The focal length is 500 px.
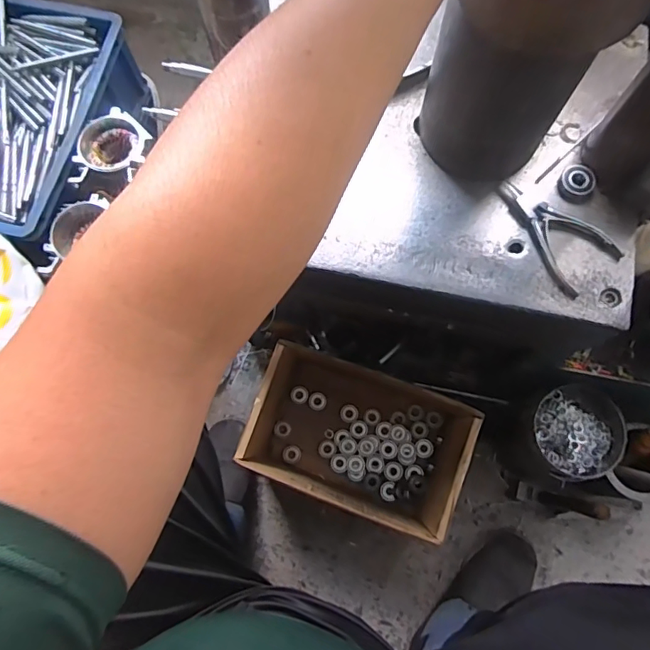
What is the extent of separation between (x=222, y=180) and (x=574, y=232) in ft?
1.427

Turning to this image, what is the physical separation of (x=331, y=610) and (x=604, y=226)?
479 mm

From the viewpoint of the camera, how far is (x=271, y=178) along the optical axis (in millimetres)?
206

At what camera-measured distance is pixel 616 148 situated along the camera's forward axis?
1.631 feet

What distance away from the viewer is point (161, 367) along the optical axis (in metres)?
0.200

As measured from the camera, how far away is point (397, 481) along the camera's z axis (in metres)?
0.838

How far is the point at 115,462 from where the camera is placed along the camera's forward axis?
18.8cm

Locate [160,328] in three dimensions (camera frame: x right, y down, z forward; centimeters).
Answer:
(-6.5, 0.2, 19.6)

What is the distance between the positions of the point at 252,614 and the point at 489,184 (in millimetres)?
483

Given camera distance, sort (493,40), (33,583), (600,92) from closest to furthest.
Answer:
(33,583)
(493,40)
(600,92)

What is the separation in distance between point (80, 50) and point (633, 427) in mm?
1022

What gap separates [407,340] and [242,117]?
0.692m

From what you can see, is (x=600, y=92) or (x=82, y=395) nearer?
(x=82, y=395)

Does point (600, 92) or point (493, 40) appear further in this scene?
point (600, 92)

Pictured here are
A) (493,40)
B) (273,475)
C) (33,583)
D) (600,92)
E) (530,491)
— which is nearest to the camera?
(33,583)

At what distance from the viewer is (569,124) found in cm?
54.8

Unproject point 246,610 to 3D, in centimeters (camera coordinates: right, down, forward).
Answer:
(-7.2, 26.3, 45.8)

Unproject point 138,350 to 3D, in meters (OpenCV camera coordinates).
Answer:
(-0.072, 0.010, 0.192)

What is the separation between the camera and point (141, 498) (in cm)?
19.7

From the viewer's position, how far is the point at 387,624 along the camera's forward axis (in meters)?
0.819

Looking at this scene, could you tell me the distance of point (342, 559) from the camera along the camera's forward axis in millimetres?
838

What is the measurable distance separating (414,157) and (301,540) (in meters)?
0.648
